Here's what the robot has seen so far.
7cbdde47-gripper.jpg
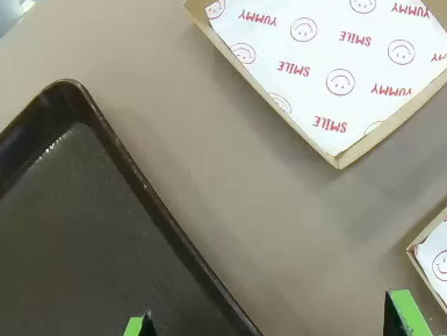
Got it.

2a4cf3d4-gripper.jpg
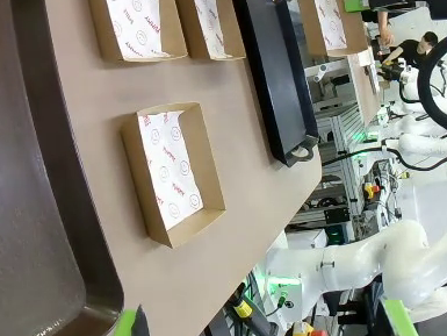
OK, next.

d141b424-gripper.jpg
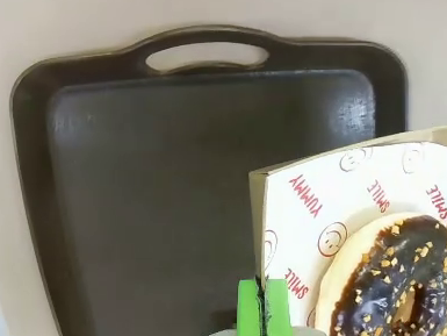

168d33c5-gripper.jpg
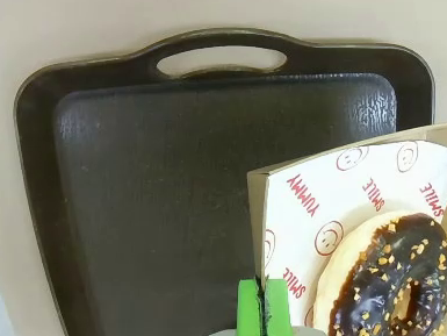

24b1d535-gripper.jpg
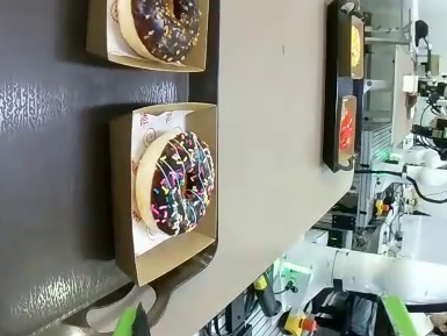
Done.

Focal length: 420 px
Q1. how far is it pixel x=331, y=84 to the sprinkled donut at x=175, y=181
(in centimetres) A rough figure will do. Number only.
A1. 58

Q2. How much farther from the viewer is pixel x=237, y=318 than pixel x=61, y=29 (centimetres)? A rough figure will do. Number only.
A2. 62

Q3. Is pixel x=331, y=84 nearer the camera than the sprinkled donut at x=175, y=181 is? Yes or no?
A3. No

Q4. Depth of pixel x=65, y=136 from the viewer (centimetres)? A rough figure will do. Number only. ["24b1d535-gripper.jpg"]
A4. 30

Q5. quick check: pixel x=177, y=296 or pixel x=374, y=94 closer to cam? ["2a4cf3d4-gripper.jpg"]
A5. pixel x=177, y=296

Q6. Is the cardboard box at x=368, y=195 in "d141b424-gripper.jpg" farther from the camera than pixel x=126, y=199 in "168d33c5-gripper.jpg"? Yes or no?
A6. No

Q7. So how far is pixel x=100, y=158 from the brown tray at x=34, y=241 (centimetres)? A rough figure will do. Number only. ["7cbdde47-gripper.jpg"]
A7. 8

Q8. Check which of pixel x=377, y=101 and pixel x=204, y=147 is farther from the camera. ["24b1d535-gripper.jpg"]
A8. pixel x=377, y=101

